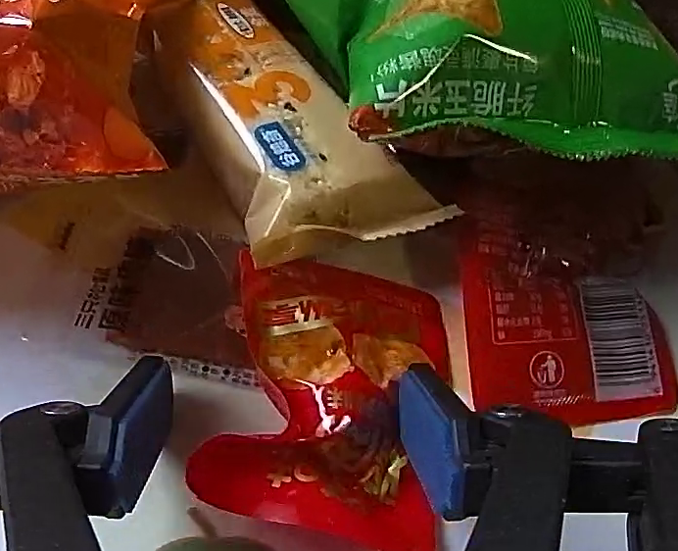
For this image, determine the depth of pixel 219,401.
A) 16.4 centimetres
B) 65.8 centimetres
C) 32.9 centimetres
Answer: A) 16.4 centimetres
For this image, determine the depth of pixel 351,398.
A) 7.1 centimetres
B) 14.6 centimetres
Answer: B) 14.6 centimetres
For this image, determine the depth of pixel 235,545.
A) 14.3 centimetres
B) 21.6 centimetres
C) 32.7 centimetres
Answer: A) 14.3 centimetres
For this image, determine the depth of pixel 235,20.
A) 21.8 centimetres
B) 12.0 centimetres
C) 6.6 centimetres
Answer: A) 21.8 centimetres
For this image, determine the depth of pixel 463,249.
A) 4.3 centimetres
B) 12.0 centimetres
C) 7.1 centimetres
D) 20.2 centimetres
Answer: D) 20.2 centimetres
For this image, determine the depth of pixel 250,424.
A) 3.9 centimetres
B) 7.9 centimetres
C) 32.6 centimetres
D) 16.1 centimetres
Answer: D) 16.1 centimetres
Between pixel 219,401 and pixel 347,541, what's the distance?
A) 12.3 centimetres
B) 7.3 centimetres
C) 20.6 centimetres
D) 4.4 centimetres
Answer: D) 4.4 centimetres
